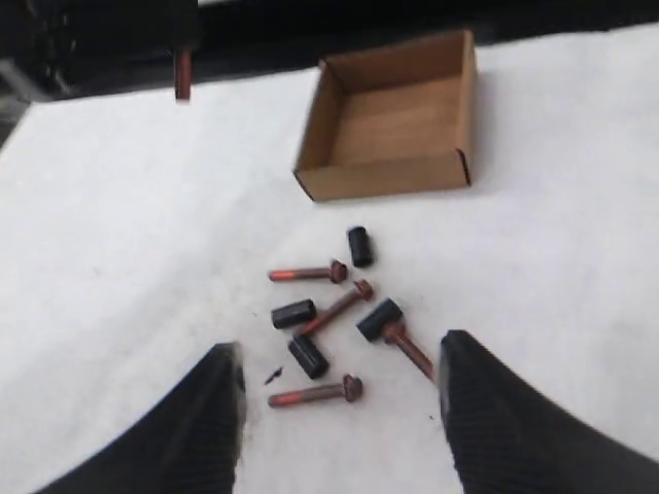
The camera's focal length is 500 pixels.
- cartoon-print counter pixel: no cartoon-print counter in this image
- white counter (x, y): (577, 206)
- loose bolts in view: 1
